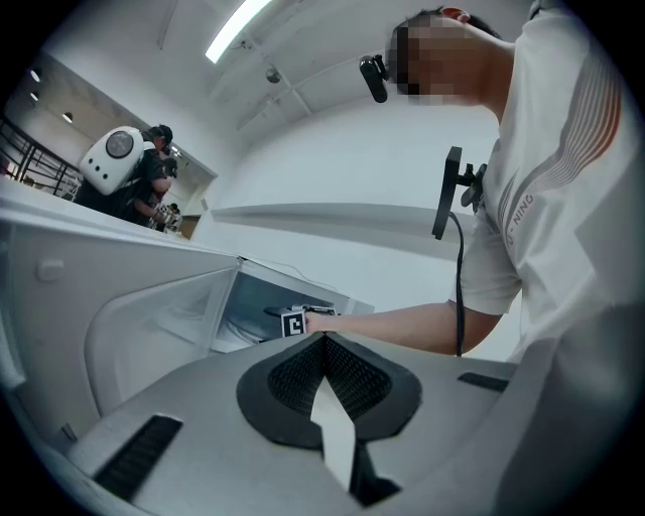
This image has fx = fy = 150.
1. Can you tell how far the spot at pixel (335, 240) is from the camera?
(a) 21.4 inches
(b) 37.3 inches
b
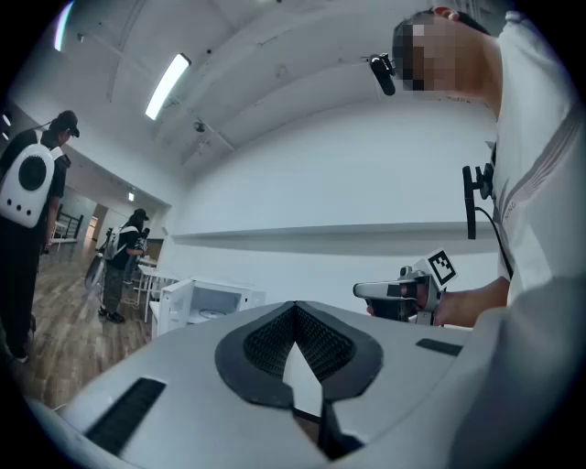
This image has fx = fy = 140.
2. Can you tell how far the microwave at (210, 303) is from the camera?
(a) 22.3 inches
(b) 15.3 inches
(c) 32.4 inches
c
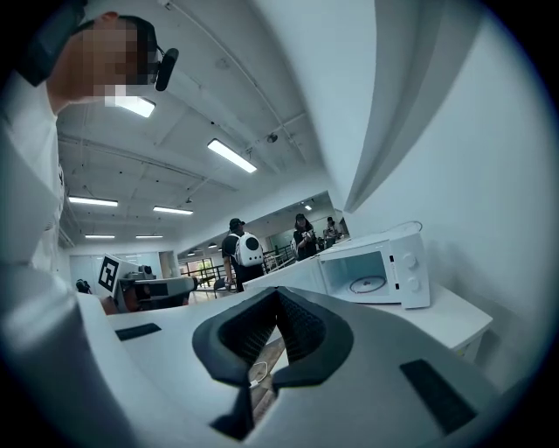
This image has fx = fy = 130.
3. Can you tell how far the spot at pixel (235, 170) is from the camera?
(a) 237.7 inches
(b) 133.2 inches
b
